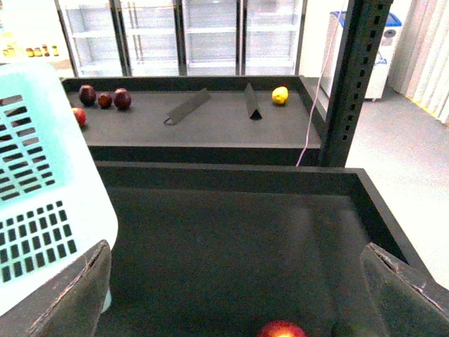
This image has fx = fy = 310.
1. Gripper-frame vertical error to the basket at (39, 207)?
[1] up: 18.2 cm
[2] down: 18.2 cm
2
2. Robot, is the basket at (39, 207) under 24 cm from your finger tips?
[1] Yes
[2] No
2
